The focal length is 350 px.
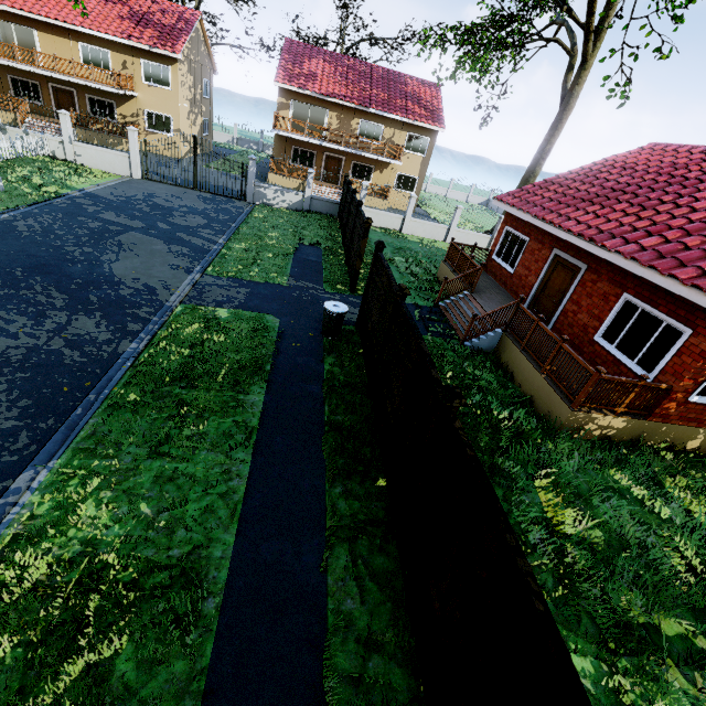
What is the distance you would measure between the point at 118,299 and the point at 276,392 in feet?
17.7

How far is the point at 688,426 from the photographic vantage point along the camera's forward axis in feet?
27.4

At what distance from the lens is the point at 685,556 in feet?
19.9

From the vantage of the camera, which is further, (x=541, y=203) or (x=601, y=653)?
(x=541, y=203)

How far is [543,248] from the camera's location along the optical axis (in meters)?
12.5

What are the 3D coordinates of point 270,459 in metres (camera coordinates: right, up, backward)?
(-1.39, -1.80, -5.98)

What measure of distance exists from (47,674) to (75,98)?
118 feet

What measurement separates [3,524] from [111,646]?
2.27 metres

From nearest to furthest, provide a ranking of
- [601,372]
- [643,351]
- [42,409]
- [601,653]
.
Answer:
[601,653] < [42,409] < [601,372] < [643,351]

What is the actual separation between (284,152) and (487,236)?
17814 millimetres

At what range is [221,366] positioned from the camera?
25.1 feet

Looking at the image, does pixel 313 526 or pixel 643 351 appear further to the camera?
pixel 643 351

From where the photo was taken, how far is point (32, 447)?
5.37 metres

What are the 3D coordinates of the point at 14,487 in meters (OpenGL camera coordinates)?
(-4.64, -1.84, -4.84)

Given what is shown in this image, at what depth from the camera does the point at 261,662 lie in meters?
3.78

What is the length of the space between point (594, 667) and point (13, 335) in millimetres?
11189

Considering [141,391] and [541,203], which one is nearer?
[141,391]

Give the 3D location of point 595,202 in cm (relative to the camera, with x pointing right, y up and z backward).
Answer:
(779, 484, -1135)

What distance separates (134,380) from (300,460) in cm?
372

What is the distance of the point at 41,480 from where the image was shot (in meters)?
4.99

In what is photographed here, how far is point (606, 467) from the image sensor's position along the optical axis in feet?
24.1

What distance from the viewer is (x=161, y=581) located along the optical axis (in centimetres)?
421

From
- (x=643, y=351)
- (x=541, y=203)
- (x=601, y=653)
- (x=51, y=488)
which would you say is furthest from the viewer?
(x=541, y=203)
